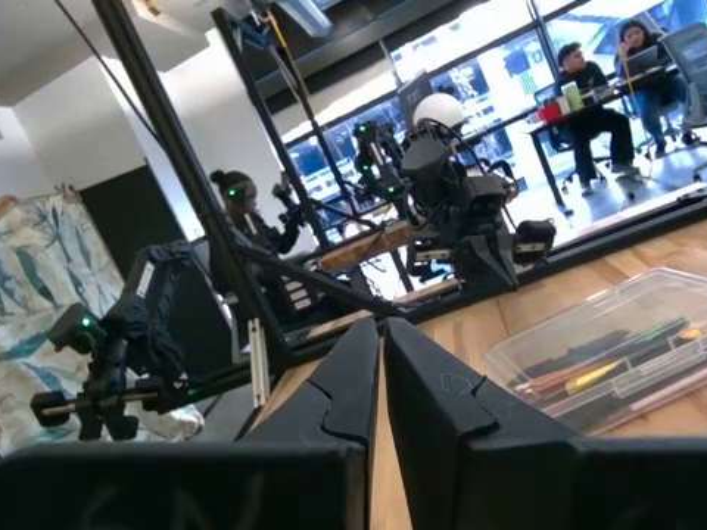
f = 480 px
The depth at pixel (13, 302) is 8.4 feet.
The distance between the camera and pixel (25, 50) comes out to 10.2 feet.
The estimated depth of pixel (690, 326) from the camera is 1.5 feet.
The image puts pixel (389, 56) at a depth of 13.0 feet.
